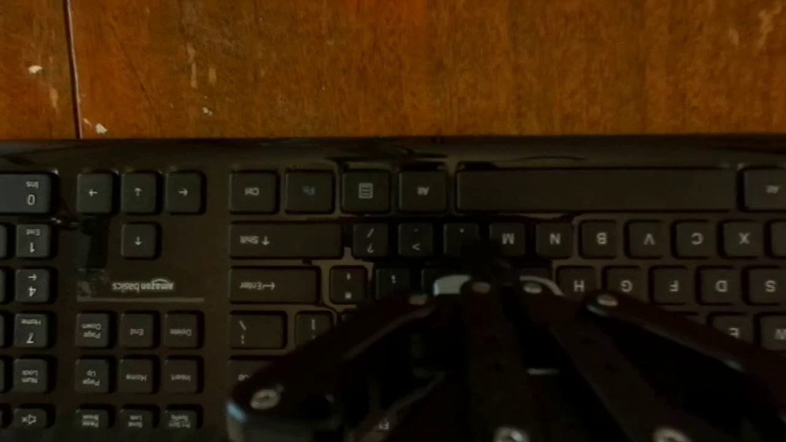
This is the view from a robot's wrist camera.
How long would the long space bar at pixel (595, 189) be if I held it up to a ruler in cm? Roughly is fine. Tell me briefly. 11 cm, roughly.
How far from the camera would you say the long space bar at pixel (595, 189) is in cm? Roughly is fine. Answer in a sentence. Its depth is about 18 cm.
